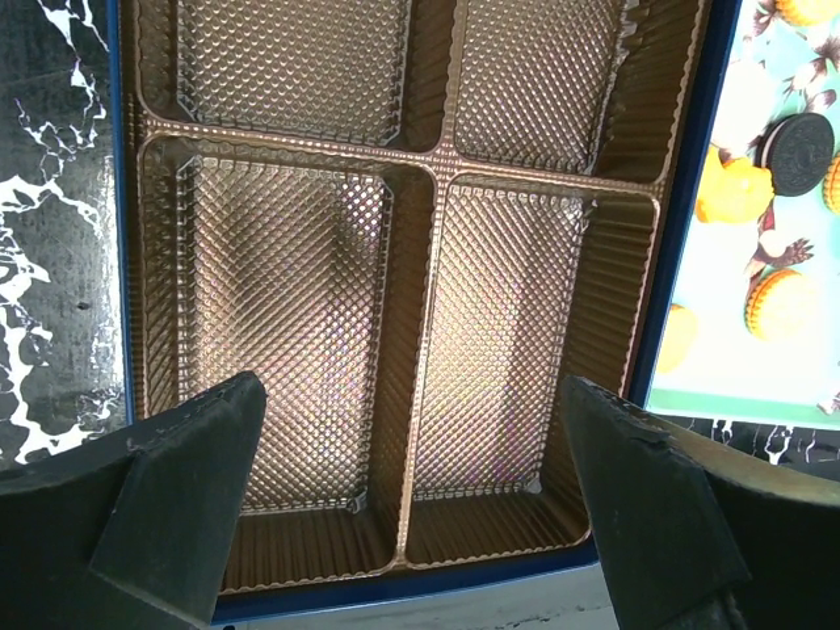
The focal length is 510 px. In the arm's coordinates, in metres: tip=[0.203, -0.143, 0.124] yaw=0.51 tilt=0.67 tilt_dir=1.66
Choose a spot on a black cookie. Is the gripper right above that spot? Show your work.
Black cookie: at (797, 150)
Going straight down, the gripper lands at: (353, 310)
Offset right in the image: about 0.255 m
Offset up in the image: about 0.081 m
Image right, in the arm's axes = (cos(yaw), sin(yaw)) = (cos(0.51), sin(0.51)) = (0.873, 0.488)
Image up, in the arm's axes = (-sin(yaw), cos(yaw)) = (-0.488, 0.873)
Move = offset right * image right + offset up * image up = 0.255 * (0.873, 0.488) + 0.081 * (-0.488, 0.873) = (0.183, 0.195) m
Goal = tip + move = (0.203, -0.143) + (0.183, 0.195) = (0.386, 0.052) m
Length of the move = sqrt(0.183^2 + 0.195^2) = 0.267 m
Lined up (within 0.02 m)? 0.267 >= 0.02, so no
